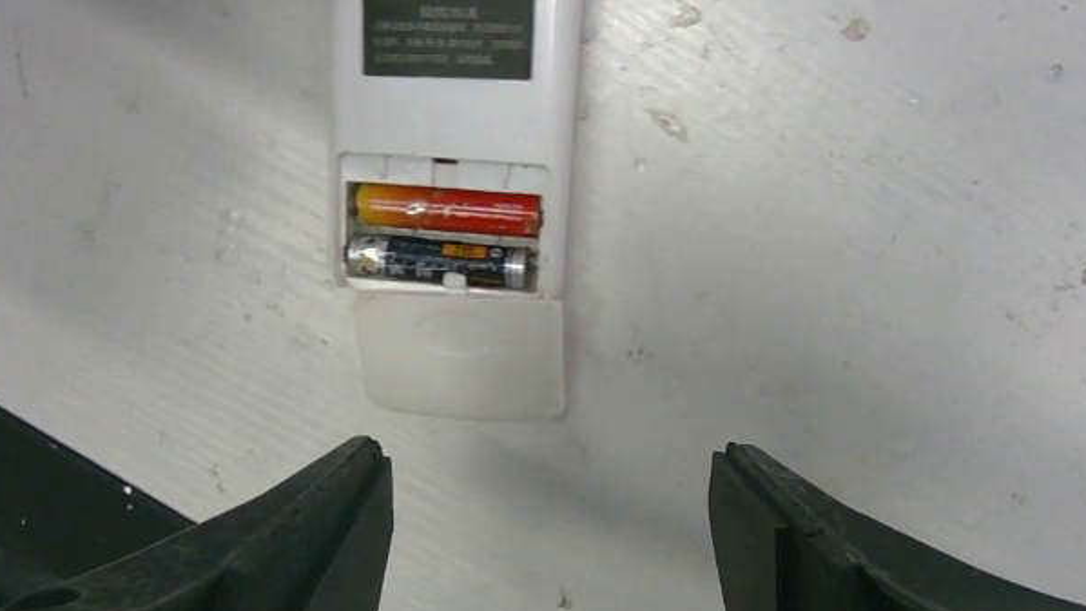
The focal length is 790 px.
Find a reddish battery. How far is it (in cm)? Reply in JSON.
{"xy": [461, 211], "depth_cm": 17.7}
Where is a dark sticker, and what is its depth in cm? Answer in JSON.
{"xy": [455, 35], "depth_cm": 16.5}
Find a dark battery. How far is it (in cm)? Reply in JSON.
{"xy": [414, 260], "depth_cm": 18.2}
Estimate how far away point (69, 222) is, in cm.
20.4
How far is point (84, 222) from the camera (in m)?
0.204
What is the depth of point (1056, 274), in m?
0.178
